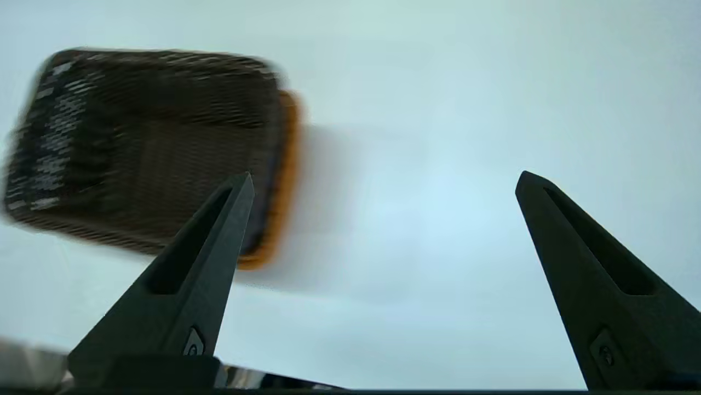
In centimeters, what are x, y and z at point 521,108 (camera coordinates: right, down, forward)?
(19.6, -10.5, 40.6)

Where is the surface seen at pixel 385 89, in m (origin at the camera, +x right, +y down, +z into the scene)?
(0.043, -0.140, 0.449)

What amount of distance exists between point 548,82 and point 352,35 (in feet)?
0.827

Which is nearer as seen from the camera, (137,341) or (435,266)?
(137,341)

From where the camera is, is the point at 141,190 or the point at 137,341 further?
the point at 141,190

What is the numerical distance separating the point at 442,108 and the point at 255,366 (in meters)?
0.378

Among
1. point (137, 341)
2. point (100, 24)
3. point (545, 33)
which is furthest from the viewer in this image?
point (100, 24)

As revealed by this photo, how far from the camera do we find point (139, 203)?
467mm

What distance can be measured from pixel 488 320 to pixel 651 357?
328 mm

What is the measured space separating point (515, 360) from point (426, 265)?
12.7 cm

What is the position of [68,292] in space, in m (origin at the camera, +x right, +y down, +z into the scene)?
(-0.403, 0.131, 0.499)

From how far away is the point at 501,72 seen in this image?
42.0 centimetres

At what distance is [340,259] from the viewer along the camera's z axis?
41.7cm

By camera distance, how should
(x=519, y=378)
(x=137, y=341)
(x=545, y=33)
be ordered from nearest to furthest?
(x=137, y=341), (x=519, y=378), (x=545, y=33)

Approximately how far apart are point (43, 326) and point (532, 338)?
63.6 centimetres

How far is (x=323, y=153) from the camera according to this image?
0.450 meters

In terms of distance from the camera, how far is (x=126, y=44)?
566 mm

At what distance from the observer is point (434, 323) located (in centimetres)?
38.0

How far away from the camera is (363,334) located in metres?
0.394

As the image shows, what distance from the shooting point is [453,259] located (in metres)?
0.389

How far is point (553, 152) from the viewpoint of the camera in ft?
1.275

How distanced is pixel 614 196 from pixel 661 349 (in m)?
0.371
